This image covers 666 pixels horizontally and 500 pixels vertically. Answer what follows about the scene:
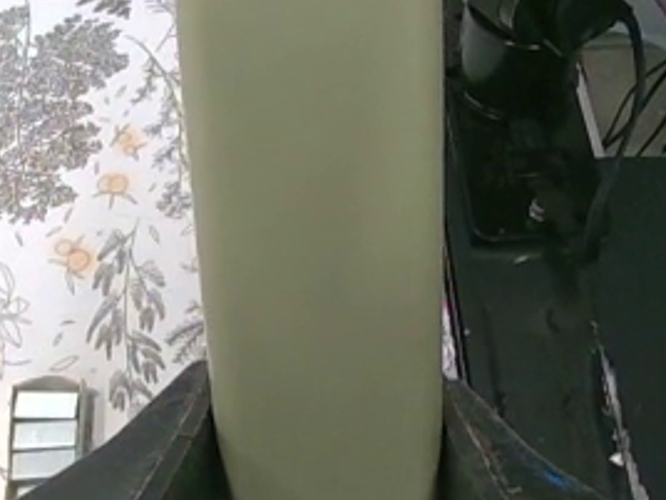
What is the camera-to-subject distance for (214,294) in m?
0.110

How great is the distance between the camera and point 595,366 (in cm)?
44.1

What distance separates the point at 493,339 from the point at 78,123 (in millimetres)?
245

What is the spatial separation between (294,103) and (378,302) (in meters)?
0.024

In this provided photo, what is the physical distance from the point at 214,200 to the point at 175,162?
40.7 cm

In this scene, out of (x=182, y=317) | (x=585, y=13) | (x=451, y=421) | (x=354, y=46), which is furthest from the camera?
(x=182, y=317)

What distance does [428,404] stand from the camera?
117mm

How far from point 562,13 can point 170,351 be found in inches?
8.96

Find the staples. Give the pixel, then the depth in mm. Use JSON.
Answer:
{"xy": [45, 434], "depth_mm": 409}

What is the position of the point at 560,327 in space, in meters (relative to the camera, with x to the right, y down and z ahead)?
(0.106, 0.036, 0.453)

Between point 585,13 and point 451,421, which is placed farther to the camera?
point 585,13

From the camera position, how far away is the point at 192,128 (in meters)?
0.104

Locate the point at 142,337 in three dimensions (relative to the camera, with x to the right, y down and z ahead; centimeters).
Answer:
(-8.7, 4.0, 44.9)

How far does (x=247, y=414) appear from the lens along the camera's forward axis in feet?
0.376

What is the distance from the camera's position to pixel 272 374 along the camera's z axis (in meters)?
0.112

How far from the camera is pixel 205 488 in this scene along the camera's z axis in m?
0.115

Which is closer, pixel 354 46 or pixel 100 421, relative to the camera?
pixel 354 46

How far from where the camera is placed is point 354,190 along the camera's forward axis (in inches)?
4.11
